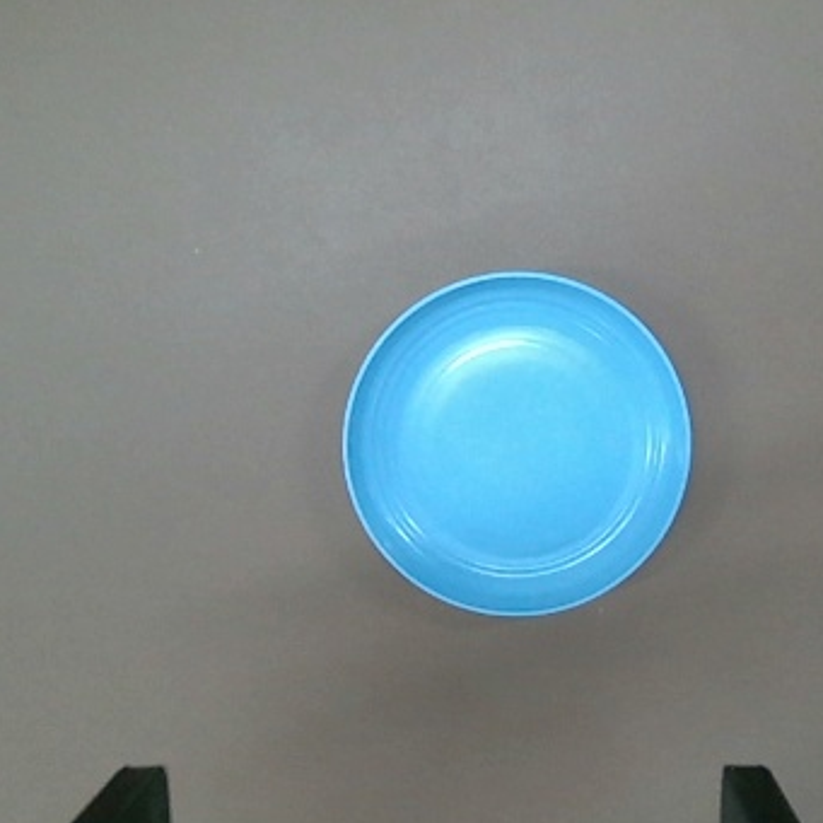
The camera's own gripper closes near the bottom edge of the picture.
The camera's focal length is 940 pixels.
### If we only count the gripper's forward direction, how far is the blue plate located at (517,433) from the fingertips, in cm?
38.8 cm more.

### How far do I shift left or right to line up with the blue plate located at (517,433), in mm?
16 mm right, roughly.

